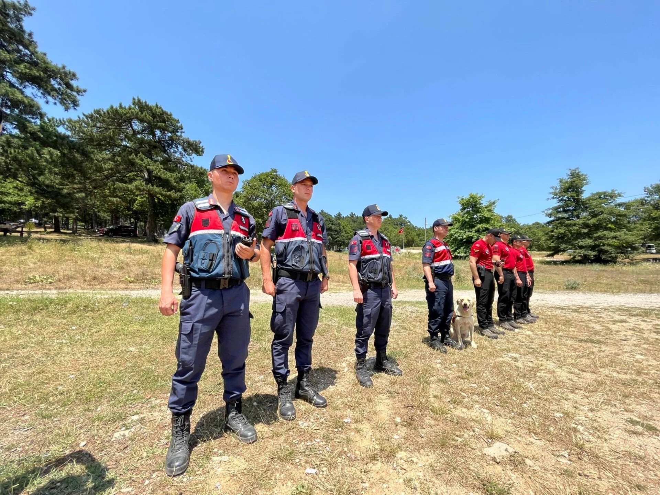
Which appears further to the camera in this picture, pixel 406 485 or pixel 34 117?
pixel 34 117

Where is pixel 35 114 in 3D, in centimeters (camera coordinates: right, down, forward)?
(-1598, -718, 1480)

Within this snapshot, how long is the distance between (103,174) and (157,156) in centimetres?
467

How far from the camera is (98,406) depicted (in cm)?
292

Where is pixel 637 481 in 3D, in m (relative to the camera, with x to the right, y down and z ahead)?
(2.40, 1.82, 2.13)

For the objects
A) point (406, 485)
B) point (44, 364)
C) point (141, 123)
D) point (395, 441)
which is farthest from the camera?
point (141, 123)

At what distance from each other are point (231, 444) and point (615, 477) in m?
3.15

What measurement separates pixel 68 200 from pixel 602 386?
24746 mm

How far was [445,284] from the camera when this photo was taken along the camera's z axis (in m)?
4.88

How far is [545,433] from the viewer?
8.79 feet

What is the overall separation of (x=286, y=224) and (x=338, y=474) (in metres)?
2.30

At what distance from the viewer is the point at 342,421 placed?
2.79 meters

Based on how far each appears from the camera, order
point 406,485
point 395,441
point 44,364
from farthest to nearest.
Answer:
point 44,364
point 395,441
point 406,485

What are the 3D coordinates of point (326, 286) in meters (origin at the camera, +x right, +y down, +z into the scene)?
(-0.04, 0.49, 3.45)

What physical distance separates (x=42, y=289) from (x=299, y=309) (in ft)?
32.9

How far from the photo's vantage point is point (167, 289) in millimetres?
2178

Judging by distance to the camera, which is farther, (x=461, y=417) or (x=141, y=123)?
(x=141, y=123)

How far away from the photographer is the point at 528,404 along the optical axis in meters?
3.20

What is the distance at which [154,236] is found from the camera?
29453mm

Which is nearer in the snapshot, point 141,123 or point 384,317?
point 384,317

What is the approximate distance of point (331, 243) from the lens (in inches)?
2970

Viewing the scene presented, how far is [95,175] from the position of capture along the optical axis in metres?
23.8

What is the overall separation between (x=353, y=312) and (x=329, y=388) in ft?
14.7
